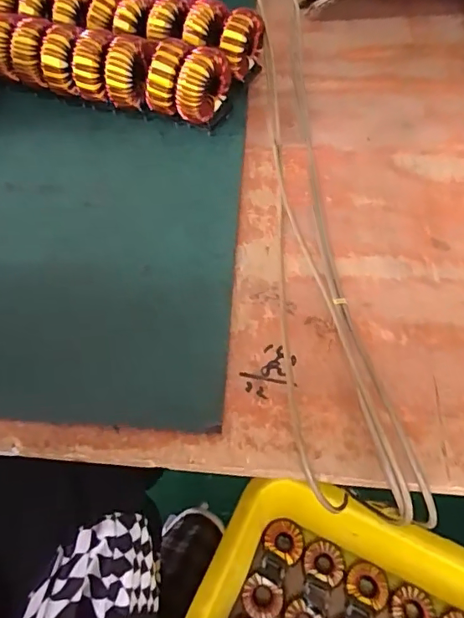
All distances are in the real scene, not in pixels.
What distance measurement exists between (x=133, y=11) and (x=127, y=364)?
27.7cm

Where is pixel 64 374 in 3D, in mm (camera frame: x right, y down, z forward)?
(-91, 35, 270)

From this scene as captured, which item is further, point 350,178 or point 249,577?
point 249,577

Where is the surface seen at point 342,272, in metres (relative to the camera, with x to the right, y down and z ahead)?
(0.068, -0.023, 0.291)

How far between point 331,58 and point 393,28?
0.075 metres

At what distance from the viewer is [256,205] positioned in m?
0.320

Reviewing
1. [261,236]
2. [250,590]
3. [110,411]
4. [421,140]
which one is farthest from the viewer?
[250,590]

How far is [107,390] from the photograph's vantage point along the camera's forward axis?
0.866ft

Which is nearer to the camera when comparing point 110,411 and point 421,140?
point 110,411

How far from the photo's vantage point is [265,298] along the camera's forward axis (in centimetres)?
28.4

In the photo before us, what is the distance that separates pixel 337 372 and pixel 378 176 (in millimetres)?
150

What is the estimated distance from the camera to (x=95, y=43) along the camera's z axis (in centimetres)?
33.0

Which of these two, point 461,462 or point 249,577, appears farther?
point 249,577

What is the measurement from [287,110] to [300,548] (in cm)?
50.6

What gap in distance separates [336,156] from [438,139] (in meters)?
0.078

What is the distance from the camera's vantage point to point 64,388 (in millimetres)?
266

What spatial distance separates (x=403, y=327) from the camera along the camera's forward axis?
268mm

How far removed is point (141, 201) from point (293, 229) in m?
0.105

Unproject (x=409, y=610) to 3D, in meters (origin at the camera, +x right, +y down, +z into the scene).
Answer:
(0.205, 0.344, 0.579)

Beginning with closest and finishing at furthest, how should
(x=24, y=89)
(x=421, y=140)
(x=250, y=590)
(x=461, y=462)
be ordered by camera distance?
1. (x=461, y=462)
2. (x=421, y=140)
3. (x=24, y=89)
4. (x=250, y=590)

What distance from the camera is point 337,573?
586 millimetres

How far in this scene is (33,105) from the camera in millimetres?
389

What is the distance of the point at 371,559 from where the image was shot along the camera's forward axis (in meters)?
0.581
